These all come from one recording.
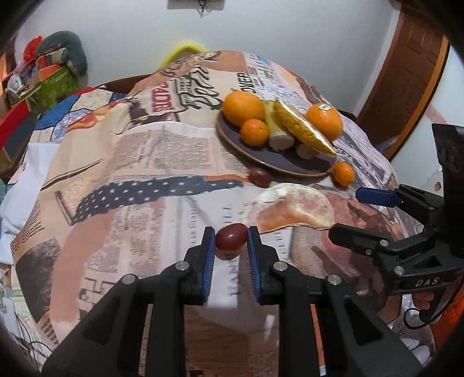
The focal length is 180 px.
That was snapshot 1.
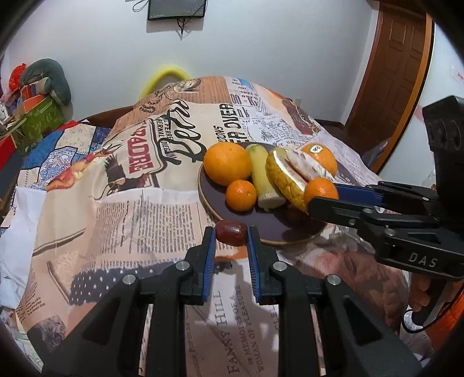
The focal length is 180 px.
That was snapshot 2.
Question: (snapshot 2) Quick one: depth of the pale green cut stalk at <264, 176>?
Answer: Approx. 22.3 cm

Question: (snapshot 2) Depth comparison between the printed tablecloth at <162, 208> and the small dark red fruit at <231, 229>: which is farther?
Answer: The printed tablecloth

